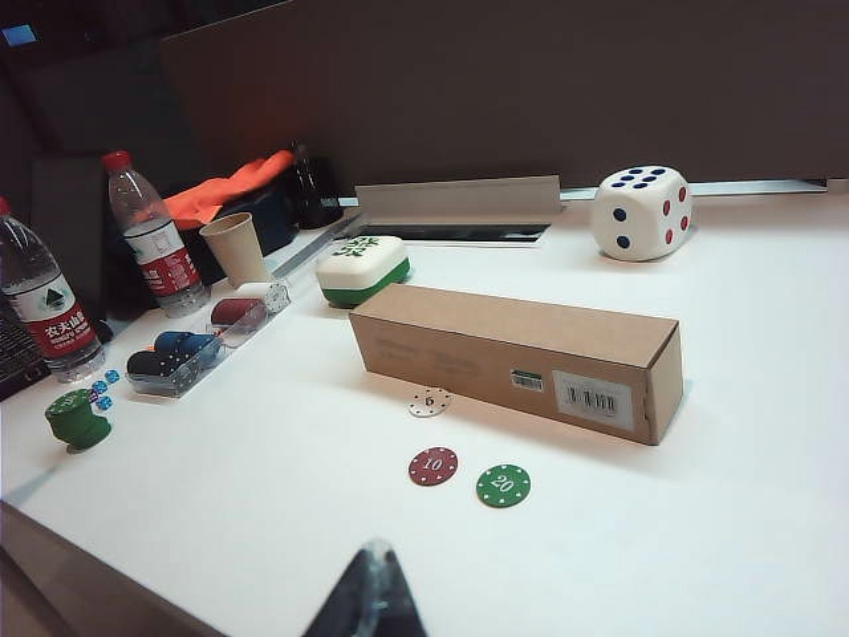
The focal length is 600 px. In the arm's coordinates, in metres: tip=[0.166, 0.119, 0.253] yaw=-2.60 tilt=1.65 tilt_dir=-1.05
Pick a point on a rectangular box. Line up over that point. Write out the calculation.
Rectangular box: at (518, 351)
Spot straight below the gripper: below the image
Error right in the image ≈ 0.030 m
Error up in the image ≈ 0.333 m
Image right, in the arm's axes = (cos(yaw), sin(yaw)) = (cos(-2.60), sin(-2.60)) = (-0.857, -0.516)
Image up, in the arm's axes = (-sin(yaw), cos(yaw)) = (0.516, -0.857)
Move = error right · image right + error up · image up = 0.030 · (-0.857, -0.516) + 0.333 · (0.516, -0.857) = (0.146, -0.301) m
Target = tip + move = (0.166, 0.119) + (0.146, -0.301) = (0.312, -0.182) m
Distance to move = √(0.146² + (-0.301)²) = 0.335 m
Already lined up (within 0.02 m)? 0.335 ≥ 0.02, so no
